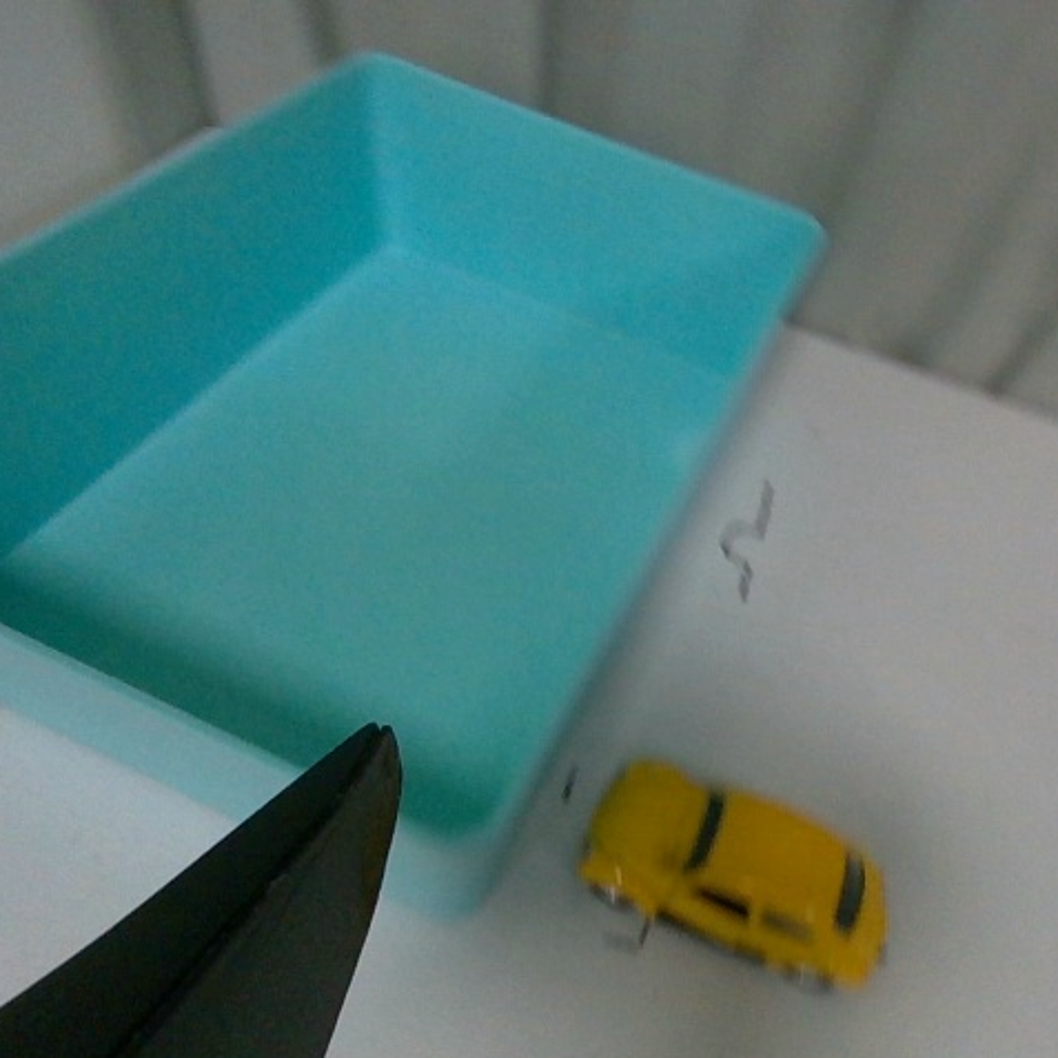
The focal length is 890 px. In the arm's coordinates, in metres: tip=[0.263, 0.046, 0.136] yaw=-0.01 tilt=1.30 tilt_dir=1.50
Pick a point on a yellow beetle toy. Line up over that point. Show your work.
Yellow beetle toy: pixel (733, 877)
Spot straight below the gripper: below the picture
Gap right in the picture ≈ 0.055 m
Gap up in the picture ≈ 0.063 m
Picture right, in the arm's axes = (cos(yaw), sin(yaw)) = (cos(-0.01), sin(-0.01)) = (1.000, -0.010)
Picture up, in the arm's axes = (-sin(yaw), cos(yaw)) = (0.010, 1.000)
Move = gap right × picture right + gap up × picture up = 0.055 × (1.000, -0.010) + 0.063 × (0.010, 1.000) = (0.056, 0.062) m
New position = tip + move = (0.263, 0.046) + (0.056, 0.062) = (0.319, 0.108) m
Distance to move = √(0.056² + 0.062²) = 0.084 m
Lined up before moving (within 0.02 m)? 0.084 ≥ 0.02, so no
